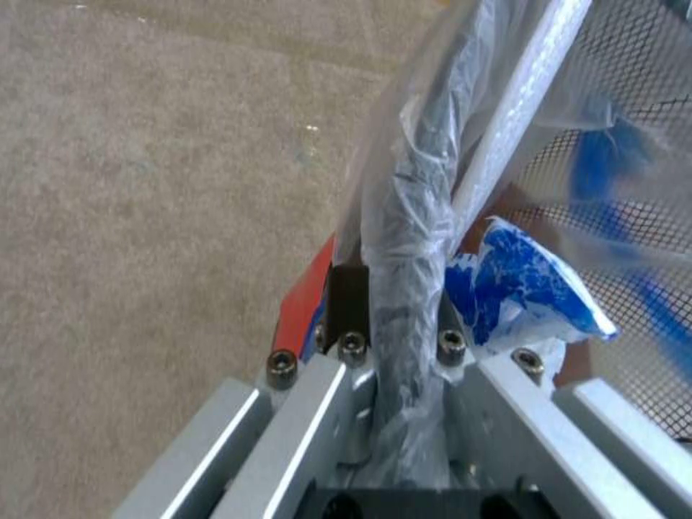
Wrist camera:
**Question:** I need to know which of the surface at column 174, row 41 and the surface at column 122, row 128 is farther from the camera.
A: the surface at column 174, row 41
B: the surface at column 122, row 128
**Answer:** A

**Question:** Estimate how far from the lens the surface at column 353, row 73 is.
A: 71 cm
B: 16 cm
C: 8 cm
D: 34 cm
**Answer:** A

**Question:** Please report the distance between the lens and the surface at column 401, row 194.
A: 12 cm
B: 35 cm
C: 21 cm
D: 59 cm
**Answer:** A

**Question:** How far is the surface at column 671, row 158 located from the surface at column 122, row 128?
A: 59 cm
B: 28 cm
**Answer:** A

